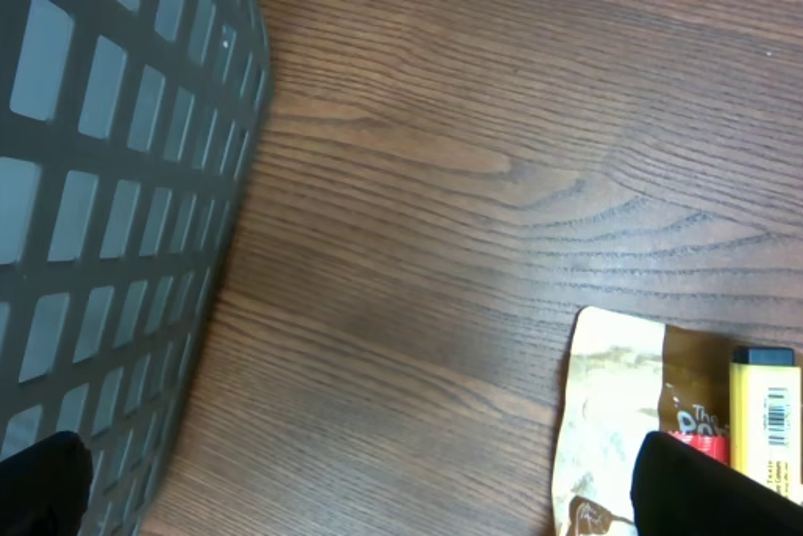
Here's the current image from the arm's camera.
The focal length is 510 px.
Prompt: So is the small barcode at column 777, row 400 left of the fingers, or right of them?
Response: Right, no doubt.

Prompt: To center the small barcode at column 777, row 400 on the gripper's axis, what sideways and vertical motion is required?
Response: It's 7.3 in right and 2.8 in down.

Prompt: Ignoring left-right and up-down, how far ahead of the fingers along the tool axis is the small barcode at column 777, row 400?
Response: Still 4.1 in.

